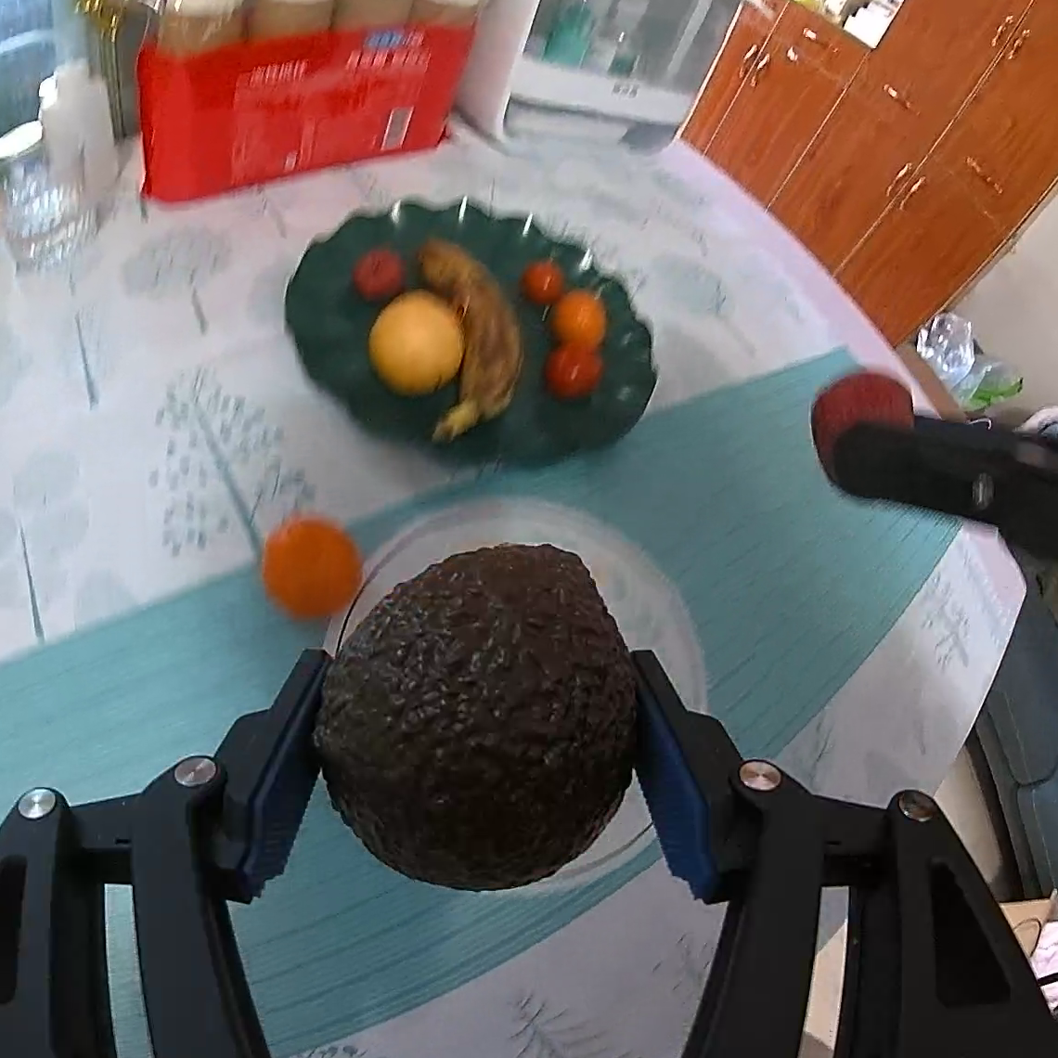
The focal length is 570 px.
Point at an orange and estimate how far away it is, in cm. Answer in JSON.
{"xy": [311, 561], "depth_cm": 23.9}
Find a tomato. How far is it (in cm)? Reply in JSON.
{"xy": [574, 367], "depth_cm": 33.7}
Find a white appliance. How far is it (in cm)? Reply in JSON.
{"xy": [604, 37], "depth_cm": 40.7}
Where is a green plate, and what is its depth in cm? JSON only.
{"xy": [331, 322], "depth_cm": 32.9}
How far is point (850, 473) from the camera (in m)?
0.109
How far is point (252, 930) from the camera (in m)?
0.191
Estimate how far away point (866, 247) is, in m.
1.398
